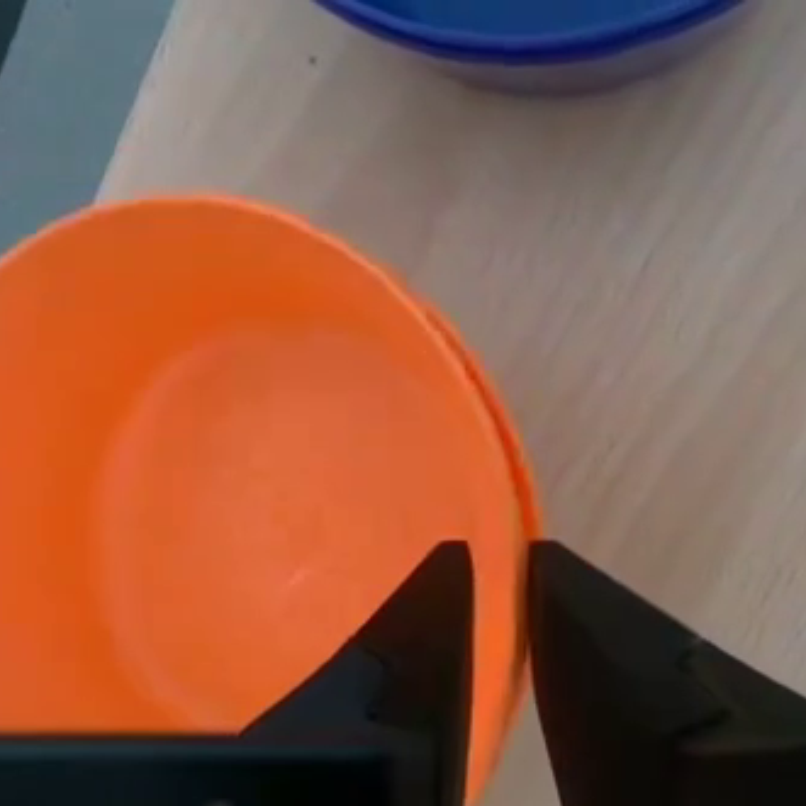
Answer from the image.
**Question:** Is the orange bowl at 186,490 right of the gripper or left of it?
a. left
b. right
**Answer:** a

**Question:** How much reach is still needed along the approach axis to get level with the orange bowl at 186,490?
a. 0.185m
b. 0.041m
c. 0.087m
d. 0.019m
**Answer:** b

